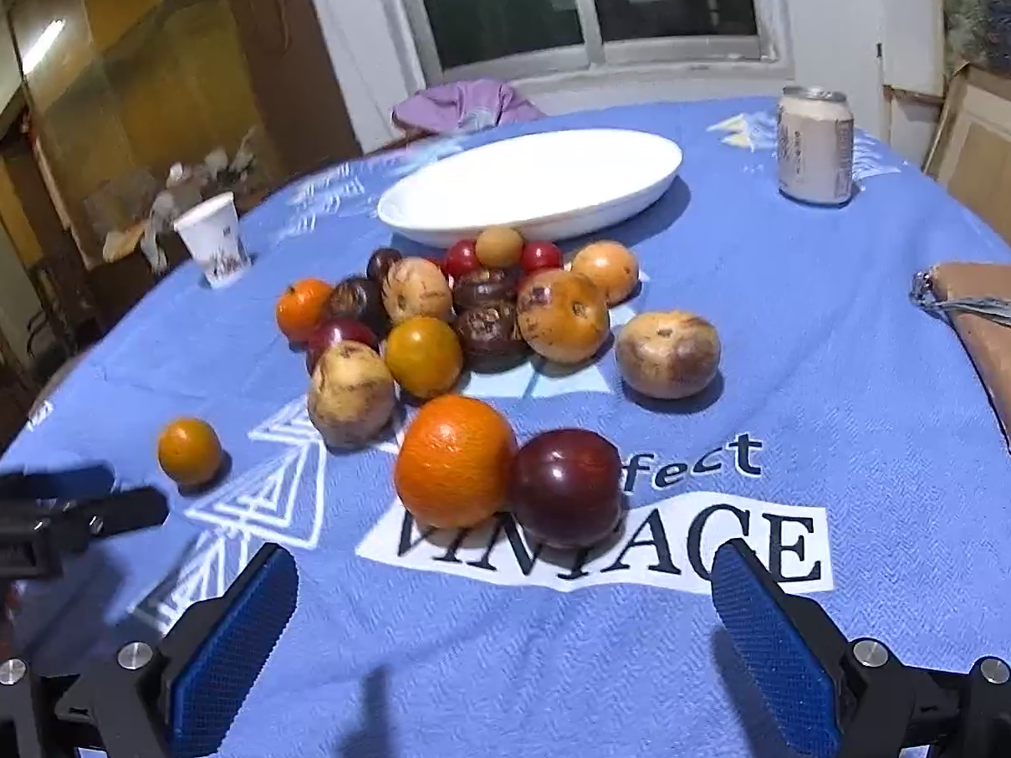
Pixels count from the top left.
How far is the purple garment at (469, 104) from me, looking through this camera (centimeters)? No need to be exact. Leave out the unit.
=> 114
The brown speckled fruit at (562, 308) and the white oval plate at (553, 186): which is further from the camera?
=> white oval plate
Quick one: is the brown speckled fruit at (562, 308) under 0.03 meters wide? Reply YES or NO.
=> NO.
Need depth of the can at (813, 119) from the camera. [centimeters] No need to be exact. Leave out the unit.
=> 29
